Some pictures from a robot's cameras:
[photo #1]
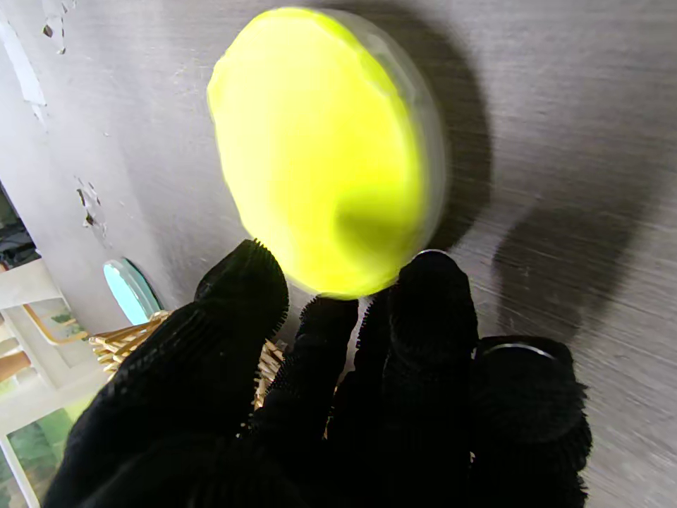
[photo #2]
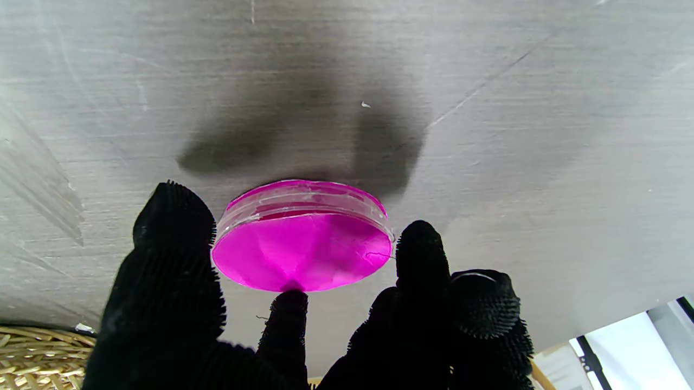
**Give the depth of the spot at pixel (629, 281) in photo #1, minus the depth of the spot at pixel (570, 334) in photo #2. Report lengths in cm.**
-42.2

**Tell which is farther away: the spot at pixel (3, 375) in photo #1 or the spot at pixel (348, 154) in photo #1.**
spot at pixel (3, 375) in photo #1

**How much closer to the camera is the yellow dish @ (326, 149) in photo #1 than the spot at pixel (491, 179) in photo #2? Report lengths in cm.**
3.3

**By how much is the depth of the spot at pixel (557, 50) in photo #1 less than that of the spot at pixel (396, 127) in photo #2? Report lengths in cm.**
2.7

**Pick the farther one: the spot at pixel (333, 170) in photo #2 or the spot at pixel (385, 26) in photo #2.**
spot at pixel (333, 170) in photo #2

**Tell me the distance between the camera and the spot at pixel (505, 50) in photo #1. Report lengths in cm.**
9.0

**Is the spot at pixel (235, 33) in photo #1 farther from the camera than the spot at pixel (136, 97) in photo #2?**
Yes.

